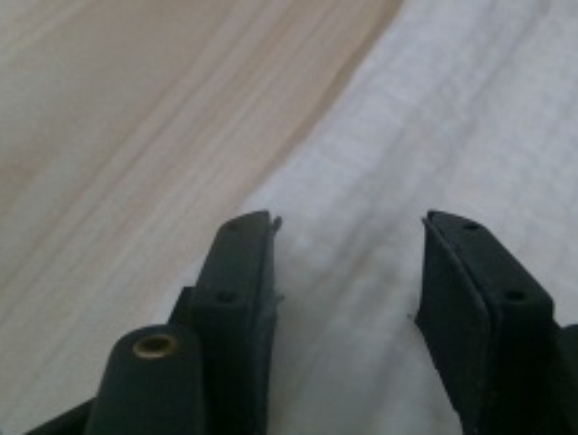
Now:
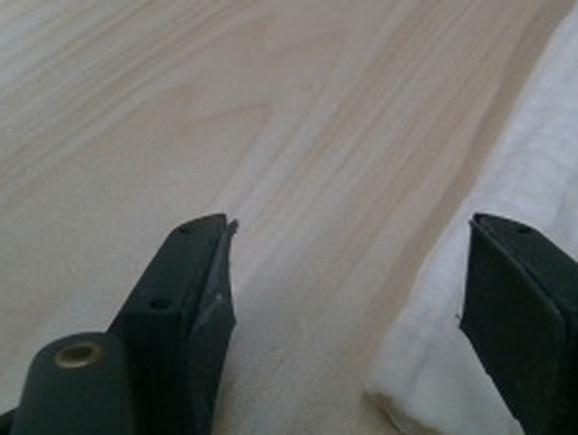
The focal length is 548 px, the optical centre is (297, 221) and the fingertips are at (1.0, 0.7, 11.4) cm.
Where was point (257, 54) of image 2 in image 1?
out of view
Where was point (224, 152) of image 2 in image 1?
[199, 24]
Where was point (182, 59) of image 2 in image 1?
out of view
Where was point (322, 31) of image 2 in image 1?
out of view
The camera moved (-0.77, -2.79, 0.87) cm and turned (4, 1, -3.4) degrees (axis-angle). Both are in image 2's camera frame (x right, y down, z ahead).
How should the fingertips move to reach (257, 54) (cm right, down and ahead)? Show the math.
In image 1: out of view, so can't triangulate
Depth by eye ≈ 16.9 cm
Right of the camera = (x - centre x) * depth / focal length = (257 - 297) * 16.9 / 548 = -1.2 cm
Down from the camera = (y - centre y) * depth / focal length = (54 - 221) * 16.9 / 548 = -5.2 cm
From the fingertips = (right, down, depth) - fingertips = (-1.2, -5.2, 16.9) - (1.0, 0.7, 11.4) = (-2.2, -5.9, 5.5) cm
If I closed now, would that point be between the fingertips? no
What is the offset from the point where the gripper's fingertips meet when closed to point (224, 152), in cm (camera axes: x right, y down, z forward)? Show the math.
In image 1: (199, 24)
Lens distortion: small
Corrected for the turn = (199, 24) rotated by (-4, -1, 3.4) degrees = (202, 60)
Shift in y = 60 - 152 = -92 px
Pixels from centre = 60 - 221 = -161 px
Depth = (focal length * move down - pixels from centre * move ahead) / shift = (548 * (-2.79) - (-161) * 0.87) / (-92) = (-1528.92 - (-140.07)) / (-92) = -1388.85 / (-92) = 15.1 cm
Right of the camera = (x - centre x) * depth / focal length = (224 - 297) * 15.1 / 548 = -2.0 cm
Down from the camera = (y - centre y) * depth / focal length = (152 - 221) * 15.1 / 548 = -1.9 cm
From the fingertips = (right, down, depth) - fingertips = (-2.0, -1.9, 15.1) - (1.0, 0.7, 11.4) = (-3.0, -2.6, 3.7) cm
If I closed now, would that point be between the fingertips? no
